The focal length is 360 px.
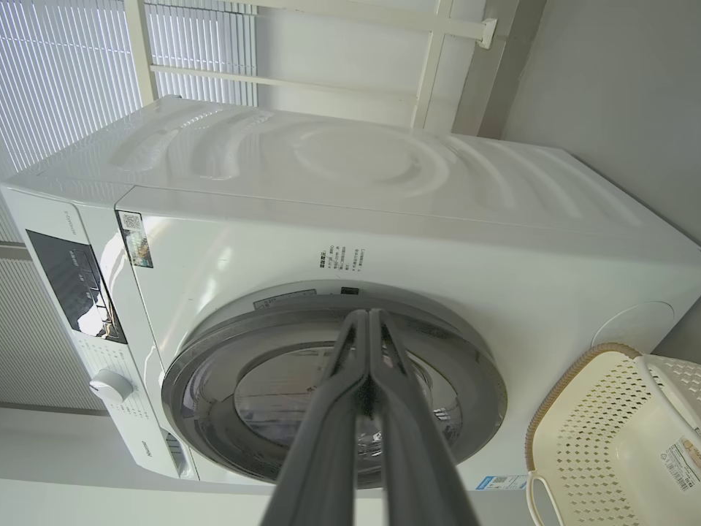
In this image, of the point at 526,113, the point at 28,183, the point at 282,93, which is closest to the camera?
the point at 28,183

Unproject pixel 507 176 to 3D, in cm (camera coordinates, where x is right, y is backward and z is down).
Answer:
(24.1, -54.0, -13.2)

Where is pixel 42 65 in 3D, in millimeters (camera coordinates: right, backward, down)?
(-977, -1102, -628)

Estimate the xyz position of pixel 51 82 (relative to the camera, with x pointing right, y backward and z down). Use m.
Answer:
(-0.970, -1.132, -0.585)

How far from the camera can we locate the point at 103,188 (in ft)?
1.253

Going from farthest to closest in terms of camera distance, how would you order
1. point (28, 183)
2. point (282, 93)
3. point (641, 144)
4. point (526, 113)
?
point (282, 93) > point (526, 113) > point (641, 144) > point (28, 183)

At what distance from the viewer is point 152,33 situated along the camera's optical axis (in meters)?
1.061

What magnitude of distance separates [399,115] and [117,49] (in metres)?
0.906

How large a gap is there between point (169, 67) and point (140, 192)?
937 millimetres

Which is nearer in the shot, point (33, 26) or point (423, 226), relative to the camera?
point (423, 226)

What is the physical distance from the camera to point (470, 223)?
0.409 m

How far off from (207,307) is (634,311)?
0.538 metres

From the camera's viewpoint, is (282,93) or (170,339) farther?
(282,93)

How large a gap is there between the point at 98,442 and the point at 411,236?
2.042 m

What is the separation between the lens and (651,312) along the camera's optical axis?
443mm

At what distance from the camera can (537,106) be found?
0.856m

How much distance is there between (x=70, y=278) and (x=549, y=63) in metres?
1.017

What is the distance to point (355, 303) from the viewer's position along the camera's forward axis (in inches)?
15.03

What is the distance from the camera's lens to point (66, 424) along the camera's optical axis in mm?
1768

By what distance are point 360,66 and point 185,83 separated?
564mm

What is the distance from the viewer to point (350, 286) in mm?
414

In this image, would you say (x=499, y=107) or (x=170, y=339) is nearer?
(x=170, y=339)

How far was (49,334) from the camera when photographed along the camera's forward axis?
1.645m
